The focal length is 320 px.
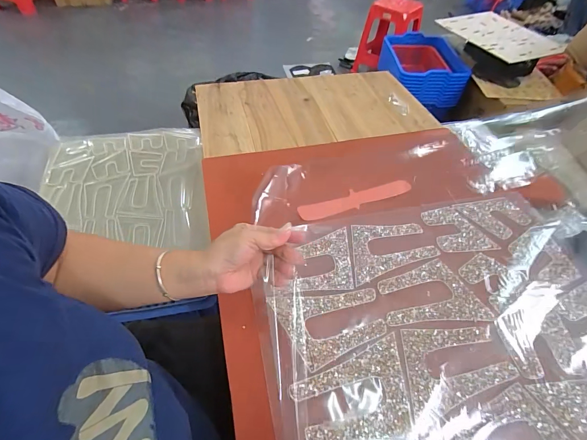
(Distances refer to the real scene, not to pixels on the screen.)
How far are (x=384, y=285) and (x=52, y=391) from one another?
1.365 feet

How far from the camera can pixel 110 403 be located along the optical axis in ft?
0.798

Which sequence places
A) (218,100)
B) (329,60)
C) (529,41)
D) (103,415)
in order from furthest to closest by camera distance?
(329,60) > (529,41) > (218,100) > (103,415)

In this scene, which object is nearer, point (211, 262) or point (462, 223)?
point (211, 262)

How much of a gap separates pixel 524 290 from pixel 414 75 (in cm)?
166.7

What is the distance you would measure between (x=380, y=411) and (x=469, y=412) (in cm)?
11.0

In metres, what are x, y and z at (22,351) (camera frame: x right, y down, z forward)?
(-0.162, 0.078, 0.190)

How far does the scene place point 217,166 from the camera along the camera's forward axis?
669 mm

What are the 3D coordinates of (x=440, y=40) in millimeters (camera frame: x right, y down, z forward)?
(934, -1143, 2019)

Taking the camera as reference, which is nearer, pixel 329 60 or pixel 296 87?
pixel 296 87

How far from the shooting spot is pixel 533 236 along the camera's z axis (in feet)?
1.867

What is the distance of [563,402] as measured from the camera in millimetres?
398

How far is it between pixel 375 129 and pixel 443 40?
1.689 m

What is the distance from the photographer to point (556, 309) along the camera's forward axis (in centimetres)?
47.7

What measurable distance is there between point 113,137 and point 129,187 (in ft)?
0.817

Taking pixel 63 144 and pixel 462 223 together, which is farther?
pixel 63 144

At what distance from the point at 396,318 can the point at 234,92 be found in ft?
2.317

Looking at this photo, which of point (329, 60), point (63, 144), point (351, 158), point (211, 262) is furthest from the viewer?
point (329, 60)

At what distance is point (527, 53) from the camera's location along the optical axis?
5.321 ft

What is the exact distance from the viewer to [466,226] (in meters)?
0.579

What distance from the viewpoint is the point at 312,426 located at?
0.373 metres

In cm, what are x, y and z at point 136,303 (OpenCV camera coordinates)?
(-17.9, 9.6, 36.3)

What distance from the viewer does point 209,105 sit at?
0.833 meters
